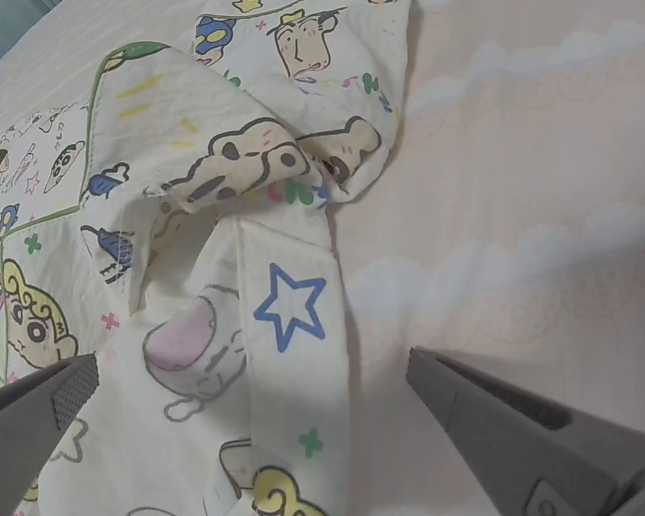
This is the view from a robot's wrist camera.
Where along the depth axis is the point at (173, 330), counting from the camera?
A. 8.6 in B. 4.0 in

B. 4.0 in

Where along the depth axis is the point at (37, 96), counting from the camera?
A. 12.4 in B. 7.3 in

A. 12.4 in

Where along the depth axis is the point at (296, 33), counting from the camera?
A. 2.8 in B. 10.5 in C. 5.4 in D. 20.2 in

C. 5.4 in

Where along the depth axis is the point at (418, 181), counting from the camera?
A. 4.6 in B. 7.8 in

A. 4.6 in

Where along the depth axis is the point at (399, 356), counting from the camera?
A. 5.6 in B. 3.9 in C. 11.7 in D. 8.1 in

B. 3.9 in

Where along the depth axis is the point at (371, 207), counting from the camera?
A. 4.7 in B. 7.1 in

A. 4.7 in

